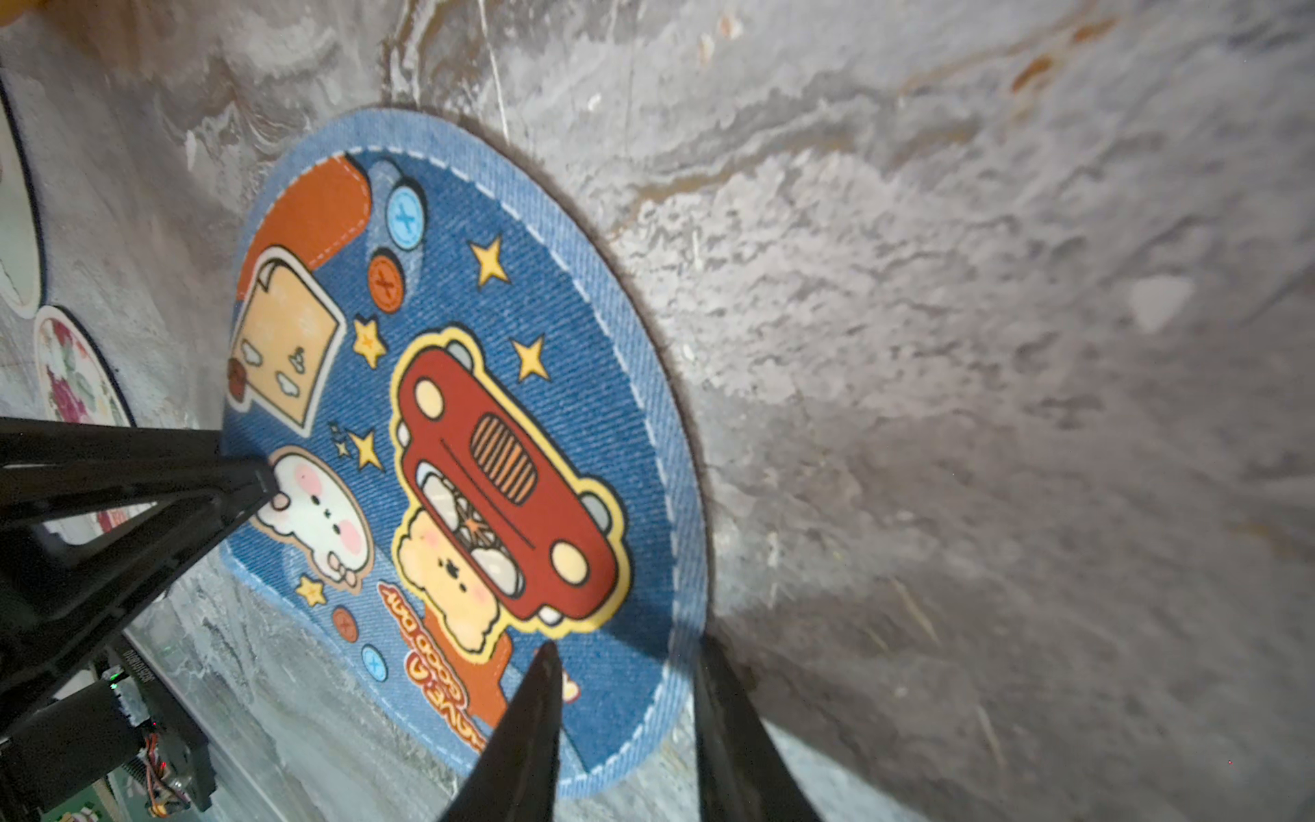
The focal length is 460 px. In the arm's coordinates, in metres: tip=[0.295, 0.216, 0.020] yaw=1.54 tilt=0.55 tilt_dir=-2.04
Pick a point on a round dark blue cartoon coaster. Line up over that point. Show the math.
Round dark blue cartoon coaster: at (449, 395)
Spot straight below the gripper: (650, 649)
Error right in the picture ≈ -0.053 m
Error up in the picture ≈ 0.047 m
Picture right, in the arm's axes = (cos(yaw), sin(yaw)) = (cos(1.54), sin(1.54)) = (0.031, 1.000)
Picture up, in the arm's axes = (-sin(yaw), cos(yaw)) = (-1.000, 0.031)
Move = error right · picture right + error up · picture up = -0.053 · (0.031, 1.000) + 0.047 · (-1.000, 0.031) = (-0.049, -0.052) m
Target = tip + move = (0.295, 0.216) + (-0.049, -0.052) = (0.246, 0.164) m
Distance to move = √((-0.049)² + (-0.052)²) = 0.071 m
Lined up to begin with (within 0.02 m)? 0.071 ≥ 0.02, so no
